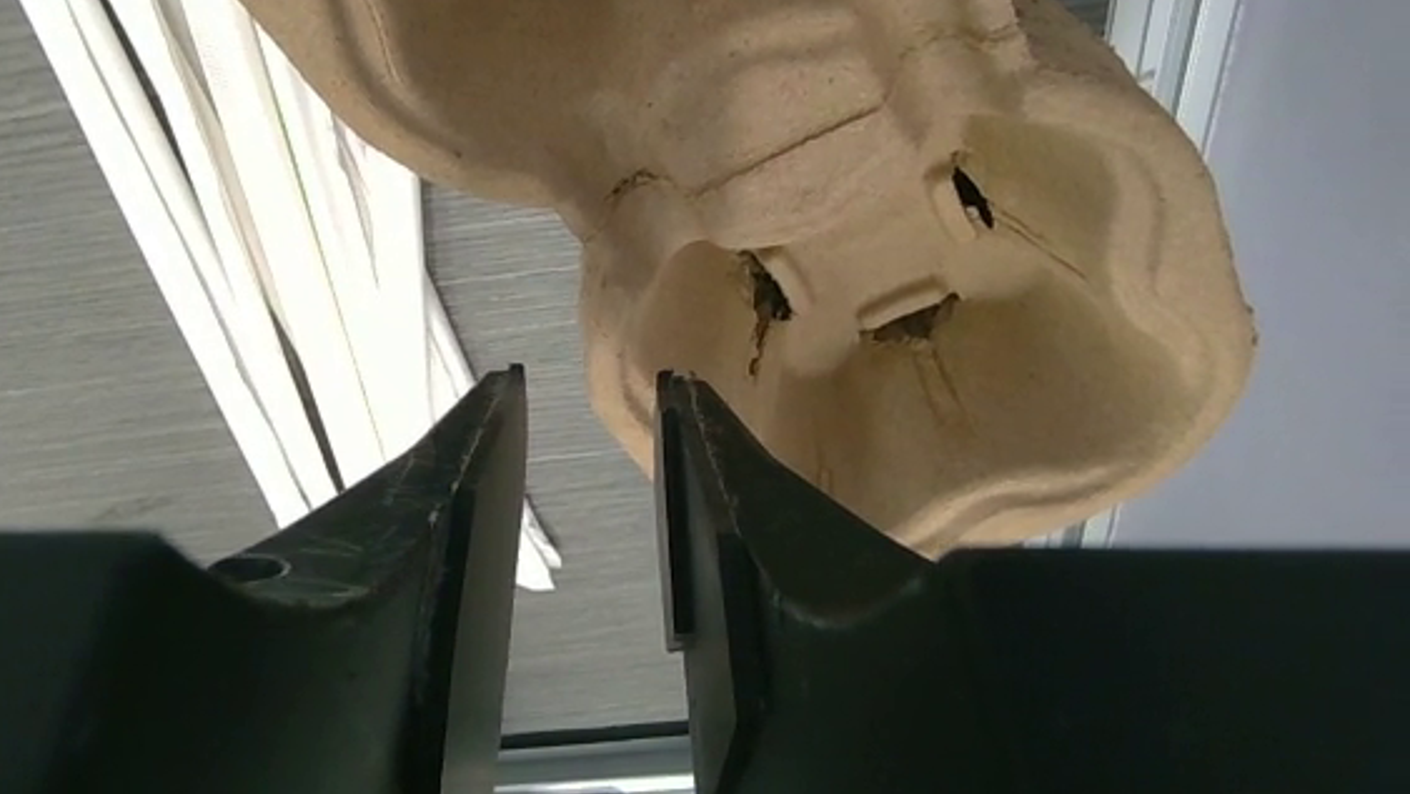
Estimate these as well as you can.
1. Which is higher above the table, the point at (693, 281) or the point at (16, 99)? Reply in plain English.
It's the point at (693, 281).
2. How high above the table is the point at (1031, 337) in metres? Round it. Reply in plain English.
Its height is 0.04 m.
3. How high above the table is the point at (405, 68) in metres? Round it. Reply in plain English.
Its height is 0.07 m.
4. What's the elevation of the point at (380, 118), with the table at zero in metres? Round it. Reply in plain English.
Its height is 0.08 m.
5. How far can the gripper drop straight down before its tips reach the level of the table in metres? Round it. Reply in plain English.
The drop is 0.09 m.
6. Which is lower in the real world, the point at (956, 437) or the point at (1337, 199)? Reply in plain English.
The point at (1337, 199) is lower.
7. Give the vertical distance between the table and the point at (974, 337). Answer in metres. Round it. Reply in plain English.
Its height is 0.04 m.
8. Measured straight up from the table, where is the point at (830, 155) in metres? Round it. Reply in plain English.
Its height is 0.07 m.
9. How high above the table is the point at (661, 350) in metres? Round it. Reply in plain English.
Its height is 0.07 m.
